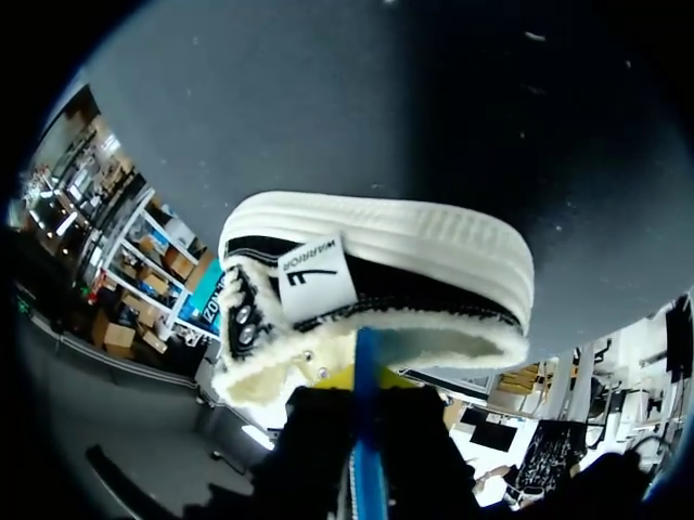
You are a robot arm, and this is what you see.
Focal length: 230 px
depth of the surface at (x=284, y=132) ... 9.1 centimetres.
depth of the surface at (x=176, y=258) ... 202.9 centimetres.
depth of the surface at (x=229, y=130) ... 9.9 centimetres.
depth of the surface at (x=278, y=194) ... 14.1 centimetres.
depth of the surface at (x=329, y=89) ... 6.3 centimetres.
